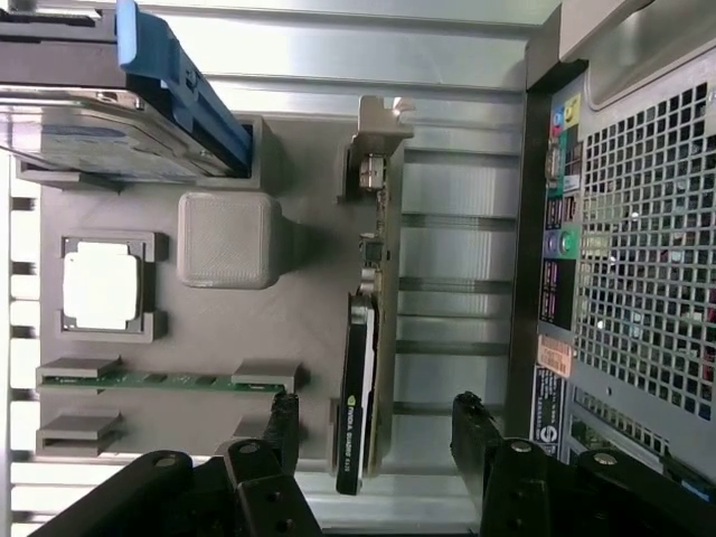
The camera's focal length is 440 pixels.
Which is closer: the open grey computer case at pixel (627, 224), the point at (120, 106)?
point at (120, 106)
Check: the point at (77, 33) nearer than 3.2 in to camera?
no
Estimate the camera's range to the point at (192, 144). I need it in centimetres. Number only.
16.8
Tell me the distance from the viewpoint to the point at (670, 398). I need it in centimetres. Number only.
15.5
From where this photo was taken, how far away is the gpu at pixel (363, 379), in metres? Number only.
0.197
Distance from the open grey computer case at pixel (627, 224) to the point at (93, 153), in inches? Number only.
9.0
